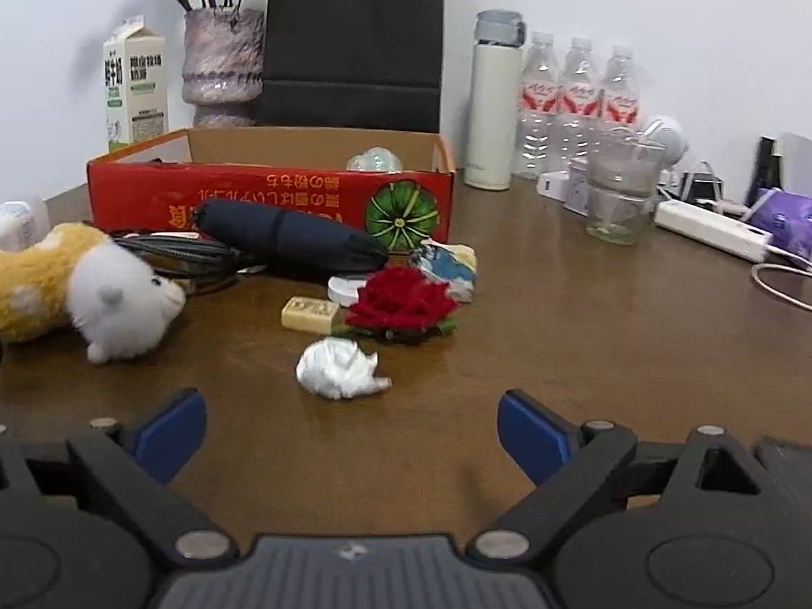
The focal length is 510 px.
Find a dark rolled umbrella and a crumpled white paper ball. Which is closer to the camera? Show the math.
Dark rolled umbrella: at (285, 233), depth ≈ 34.2 cm
Crumpled white paper ball: at (340, 367), depth ≈ 23.8 cm
Comparison: 23.8 < 34.2
Answer: crumpled white paper ball
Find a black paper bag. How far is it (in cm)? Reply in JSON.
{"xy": [353, 35], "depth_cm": 64.1}
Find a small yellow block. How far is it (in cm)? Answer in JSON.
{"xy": [309, 314], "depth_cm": 29.8}
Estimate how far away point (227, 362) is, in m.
0.269
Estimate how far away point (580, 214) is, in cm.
56.4
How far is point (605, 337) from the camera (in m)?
0.303
